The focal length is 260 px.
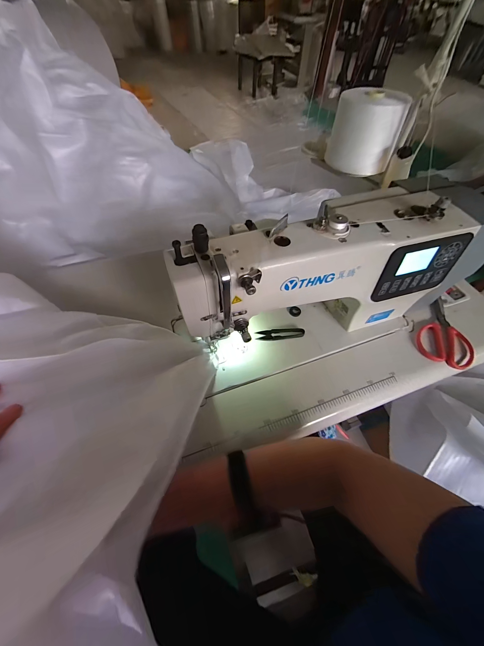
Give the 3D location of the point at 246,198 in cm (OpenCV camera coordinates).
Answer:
(3.6, -100.4, 205.9)

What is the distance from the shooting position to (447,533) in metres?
0.23

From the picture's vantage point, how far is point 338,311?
0.53m

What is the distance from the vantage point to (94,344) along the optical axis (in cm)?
39.6

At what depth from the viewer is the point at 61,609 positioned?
0.684ft

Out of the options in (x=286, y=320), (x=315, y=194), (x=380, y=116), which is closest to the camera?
(x=286, y=320)

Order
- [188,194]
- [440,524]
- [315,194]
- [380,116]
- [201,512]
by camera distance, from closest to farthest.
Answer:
[440,524]
[201,512]
[380,116]
[188,194]
[315,194]

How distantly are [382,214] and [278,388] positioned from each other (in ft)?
1.08

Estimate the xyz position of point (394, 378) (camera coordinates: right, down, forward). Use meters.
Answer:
(0.284, 0.104, 0.478)

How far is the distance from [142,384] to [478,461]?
660 millimetres

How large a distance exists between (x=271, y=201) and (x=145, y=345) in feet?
6.01

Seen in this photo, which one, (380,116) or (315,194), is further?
(315,194)

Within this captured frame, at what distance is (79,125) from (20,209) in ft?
1.02

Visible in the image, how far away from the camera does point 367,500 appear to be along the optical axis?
0.876 feet

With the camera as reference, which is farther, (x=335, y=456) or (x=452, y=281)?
(x=452, y=281)

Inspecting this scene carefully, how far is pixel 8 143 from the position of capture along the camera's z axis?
584 mm

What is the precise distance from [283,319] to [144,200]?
0.58 m

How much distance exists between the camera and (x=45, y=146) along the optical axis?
0.70 m

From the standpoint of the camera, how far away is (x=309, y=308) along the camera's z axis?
1.845 feet

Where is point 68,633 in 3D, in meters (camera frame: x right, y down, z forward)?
(-0.138, 0.247, 0.204)

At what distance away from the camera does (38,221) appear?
65.7 centimetres

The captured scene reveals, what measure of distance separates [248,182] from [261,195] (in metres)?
0.14

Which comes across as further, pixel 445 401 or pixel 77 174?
pixel 77 174
